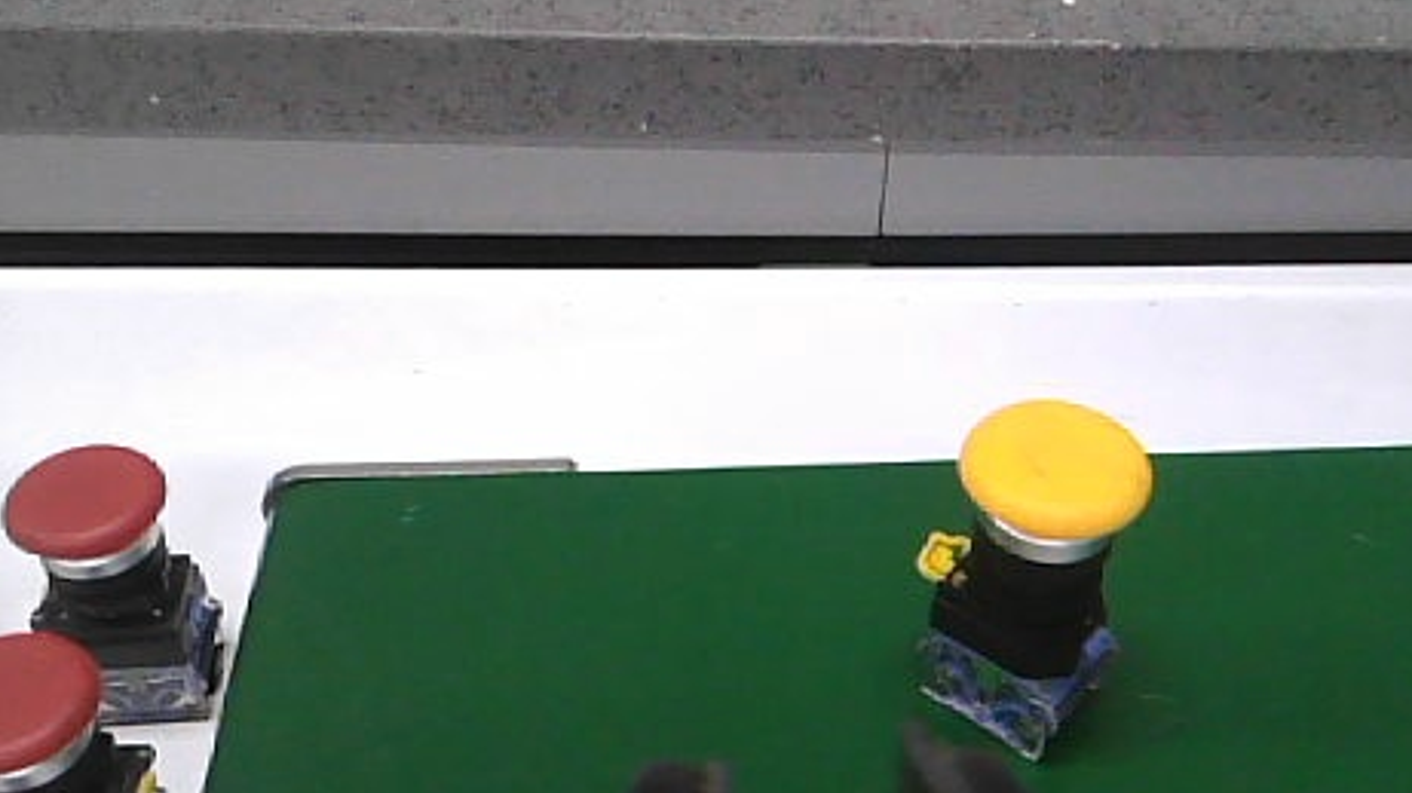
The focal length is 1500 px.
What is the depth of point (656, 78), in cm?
52.2
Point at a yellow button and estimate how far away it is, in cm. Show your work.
Location: (1055, 469)
Endpoints: (960, 471), (1153, 471)
Span in the image = 1153 - 960 = 193 px
Physical span ≈ 3.8 cm
Depth = focal length × physical span / span in the image = 1500 × 3.8 / 193 = 29.5 cm
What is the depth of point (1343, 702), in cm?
35.1
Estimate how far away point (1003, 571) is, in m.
0.31
